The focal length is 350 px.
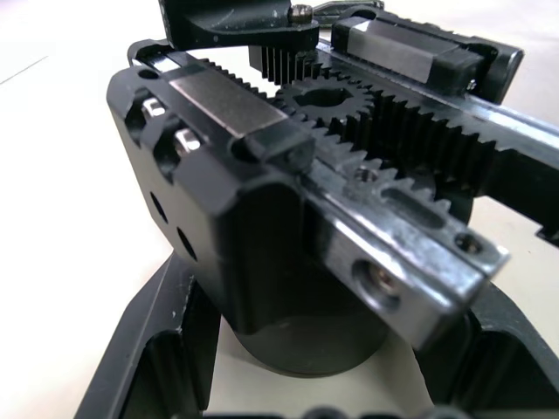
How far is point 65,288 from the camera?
106mm

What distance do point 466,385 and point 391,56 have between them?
6.4cm

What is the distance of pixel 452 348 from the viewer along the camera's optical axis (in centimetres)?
6.5

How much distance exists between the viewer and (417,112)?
0.061 meters

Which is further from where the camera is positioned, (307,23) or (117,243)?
(117,243)

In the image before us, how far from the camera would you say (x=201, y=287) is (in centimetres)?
6.9

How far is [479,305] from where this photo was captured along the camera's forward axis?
6.4cm

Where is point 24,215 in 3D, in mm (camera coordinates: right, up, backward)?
(-98, -2, -132)

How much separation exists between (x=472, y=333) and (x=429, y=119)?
0.129 feet

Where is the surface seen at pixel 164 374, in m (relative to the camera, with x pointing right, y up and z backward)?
(-0.020, -0.030, -0.061)

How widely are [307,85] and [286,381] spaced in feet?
0.224

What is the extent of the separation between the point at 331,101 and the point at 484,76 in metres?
0.028

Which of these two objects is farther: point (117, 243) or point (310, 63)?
point (117, 243)

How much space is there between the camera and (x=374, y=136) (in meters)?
0.066

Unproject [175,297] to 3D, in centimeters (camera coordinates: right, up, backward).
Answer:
(-2.0, -1.7, -6.5)

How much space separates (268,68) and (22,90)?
0.220 meters

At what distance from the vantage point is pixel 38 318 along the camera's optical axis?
0.099m

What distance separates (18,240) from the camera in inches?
4.79

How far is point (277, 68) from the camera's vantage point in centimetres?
7.5
